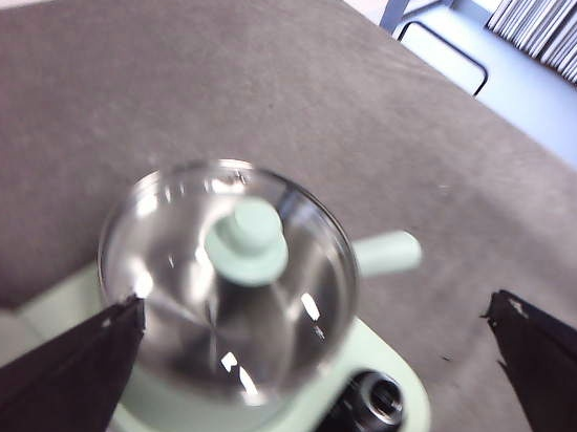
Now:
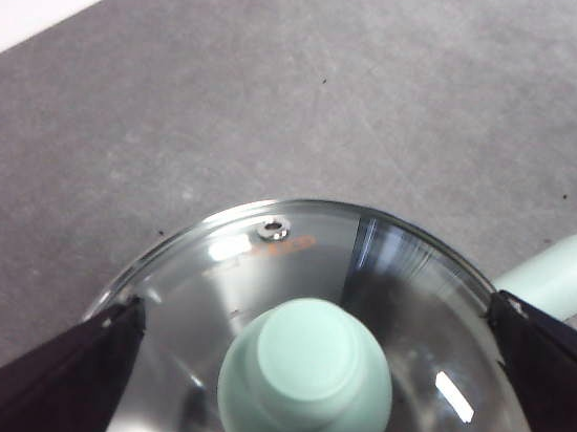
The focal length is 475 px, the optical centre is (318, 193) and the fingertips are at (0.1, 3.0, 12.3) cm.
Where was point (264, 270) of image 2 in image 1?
[225, 203]
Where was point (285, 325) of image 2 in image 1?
[249, 211]
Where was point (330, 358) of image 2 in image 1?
[268, 226]
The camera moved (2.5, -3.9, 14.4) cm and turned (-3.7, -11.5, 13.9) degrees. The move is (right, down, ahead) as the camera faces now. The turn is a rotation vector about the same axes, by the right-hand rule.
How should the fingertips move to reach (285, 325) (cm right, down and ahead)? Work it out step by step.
Same point in image 1: (249, 211)
Lens distortion: small
Without the rotation = (249, 211) rotated by (3.7, 11.5, -13.9) degrees = (347, 185)
Disparity in y = 185 - 325 = -140 px
Pixels from centre = 185 - 193 = -8 px
Depth = (focal length * move down - pixels from centre * move ahead) / disparity = (475 * (-3.9) - (-8) * 14.4) / (-140) = (-1852.5 - (-115.2)) / (-140) = -1737.3 / (-140) = 12.4 cm
Right of the camera = (x - centre x) * depth / focal length = (285 - 318) * 12.4 / 475 = -0.9 cm
Down from the camera = (y - centre y) * depth / focal length = (325 - 193) * 12.4 / 475 = 3.4 cm
Offset = (right, down, depth) - fingertips = (-0.9, 3.4, 12.4) - (0.1, 3.0, 12.3) = (-1.0, 0.4, 0.1) cm
Is that point where the fingertips would close? yes
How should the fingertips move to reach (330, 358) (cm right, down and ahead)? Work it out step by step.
Same point in image 1: (268, 226)
Lens distortion: small
Without the rotation = (268, 226) rotated by (3.7, 11.5, -13.9) degrees = (368, 195)
Disparity in y = 195 - 358 = -163 px
Pixels from centre = 195 - 193 = 2 px
Depth = (focal length * move down - pixels from centre * move ahead) / disparity = (475 * (-3.9) - 2 * 14.4) / (-163) = (-1852.5 - 28.8) / (-163) = -1881.3 / (-163) = 11.5 cm
Right of the camera = (x - centre x) * depth / focal length = (330 - 318) * 11.5 / 475 = 0.3 cm
Down from the camera = (y - centre y) * depth / focal length = (358 - 193) * 11.5 / 475 = 4.0 cm
Offset = (right, down, depth) - fingertips = (0.3, 4.0, 11.5) - (0.1, 3.0, 12.3) = (0.2, 1.0, -0.8) cm
Is that point where the fingertips would close? yes
